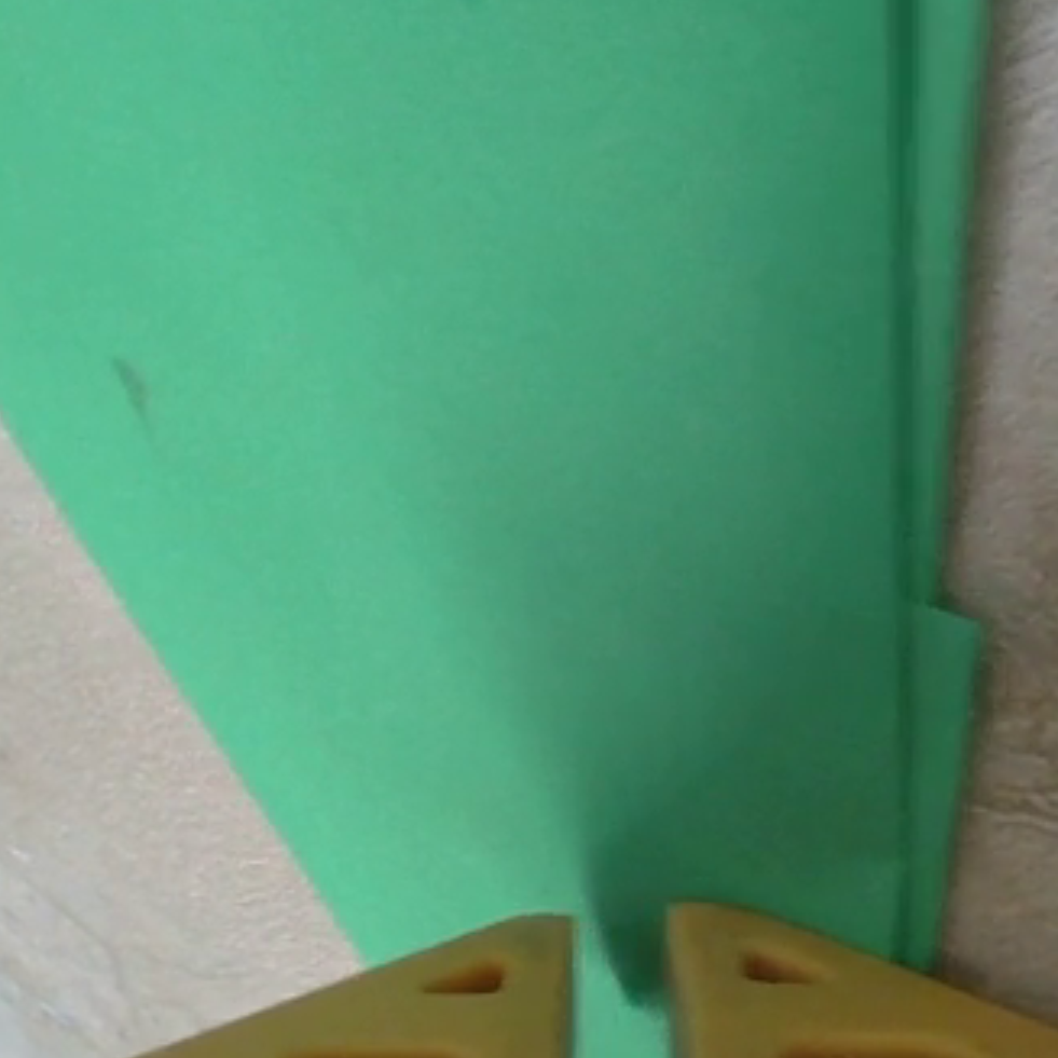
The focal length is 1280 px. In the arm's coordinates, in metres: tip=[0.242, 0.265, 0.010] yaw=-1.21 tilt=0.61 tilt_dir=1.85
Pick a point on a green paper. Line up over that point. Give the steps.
Green paper: pixel (431, 143)
Spot straight below the gripper: (639, 959)
Gap right in the image: about -0.014 m
Gap up in the image: about 0.057 m
Image right, in the arm's axes = (cos(yaw), sin(yaw)) = (cos(-1.21), sin(-1.21)) = (0.353, -0.936)
Image up, in the arm's axes = (-sin(yaw), cos(yaw)) = (0.936, 0.353)
Move = gap right * image right + gap up * image up = -0.014 * (0.353, -0.936) + 0.057 * (0.936, 0.353) = (0.048, 0.033) m
New position = tip + move = (0.242, 0.265) + (0.048, 0.033) = (0.290, 0.298) m
Length of the move = sqrt(0.048^2 + 0.033^2) = 0.058 m
Lined up to begin with (within 0.02 m)? 0.058 >= 0.02, so no
